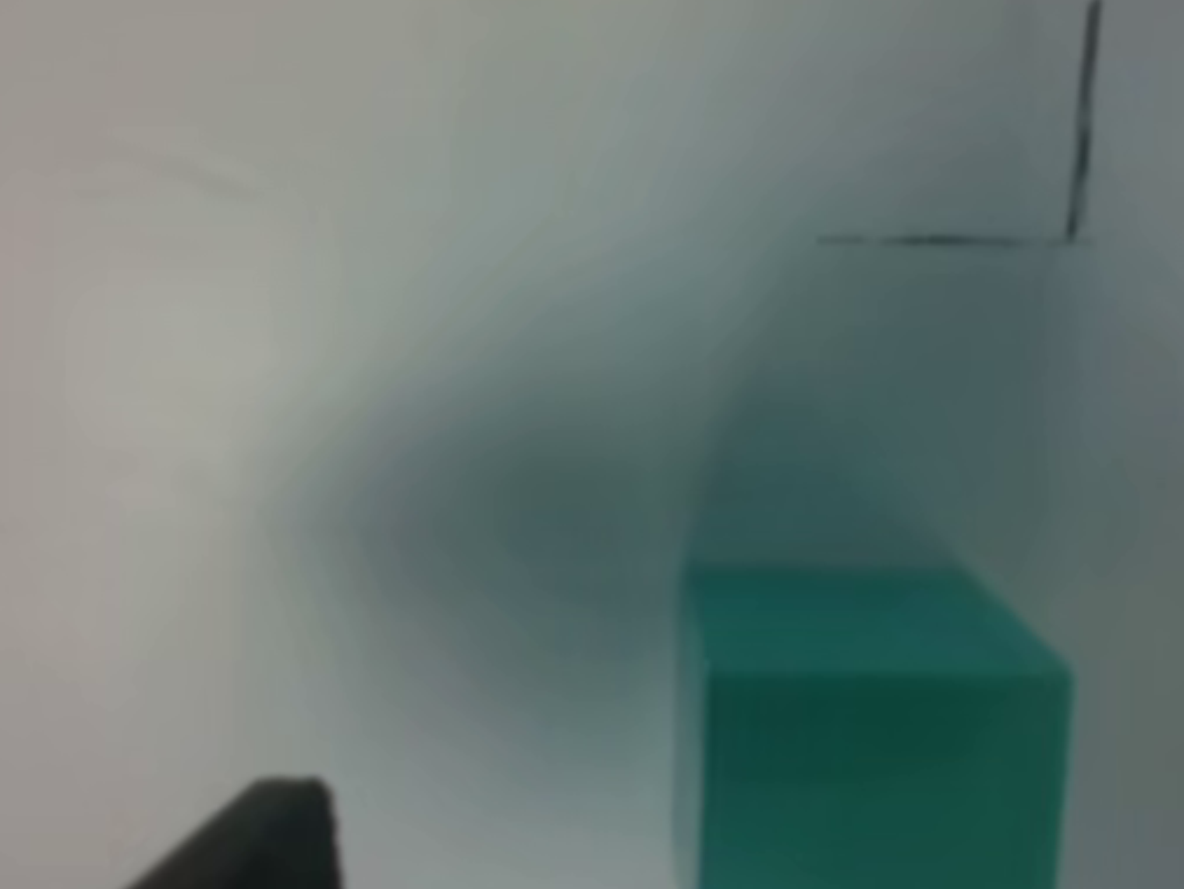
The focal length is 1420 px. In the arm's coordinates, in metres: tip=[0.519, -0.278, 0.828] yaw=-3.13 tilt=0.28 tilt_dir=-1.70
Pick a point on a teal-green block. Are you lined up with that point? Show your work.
Teal-green block: at (873, 719)
Where the gripper would land: (715, 736)
Offset right in the picture ≈ 0.016 m
Offset up in the picture ≈ 0.002 m
Picture right, in the arm's axes = (cos(yaw), sin(yaw)) = (cos(-3.13), sin(-3.13)) = (-1.000, -0.012)
Picture up, in the arm's axes = (-sin(yaw), cos(yaw)) = (0.012, -1.000)
Move = offset right · picture right + offset up · picture up = 0.016 · (-1.000, -0.012) + 0.002 · (0.012, -1.000) = (-0.016, -0.002) m
New position = tip + move = (0.519, -0.278) + (-0.016, -0.002) = (0.503, -0.280) m
Distance to move = √((-0.016)² + (-0.002)²) = 0.016 m
Lined up (within 0.02 m)? 0.016 < 0.02, so yes
